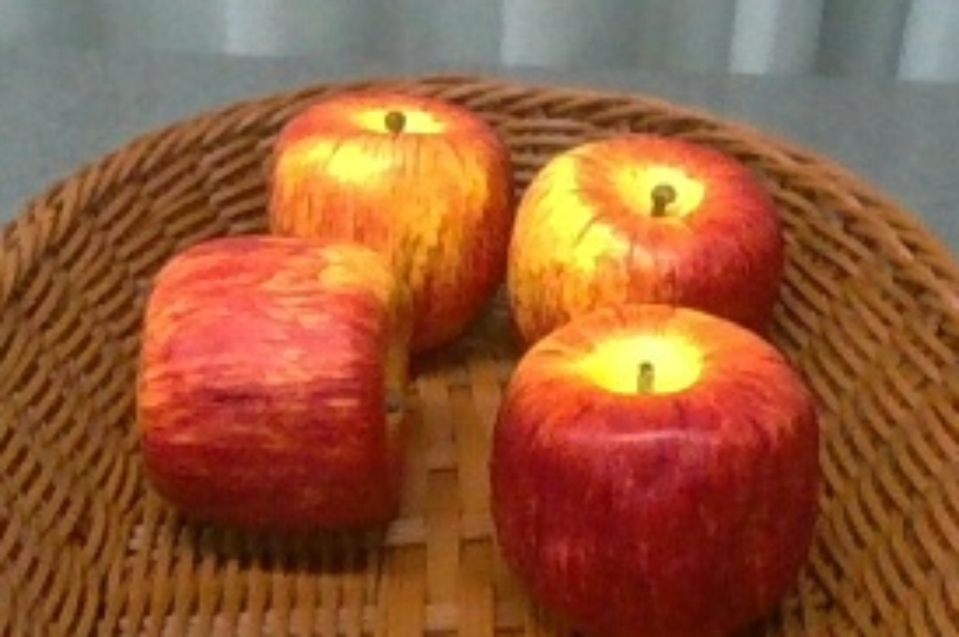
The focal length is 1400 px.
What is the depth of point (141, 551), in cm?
32.4
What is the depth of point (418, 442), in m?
0.371
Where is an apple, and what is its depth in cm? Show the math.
Pixel: (652, 481)
Endpoints: (491, 479), (820, 479)
Size in the image = 820 − 491 = 329 px
Actual size ≈ 6.5 cm
Depth = focal length × actual size / size in the image = 1400 × 6.5 / 329 = 27.7 cm
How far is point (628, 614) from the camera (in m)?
0.273
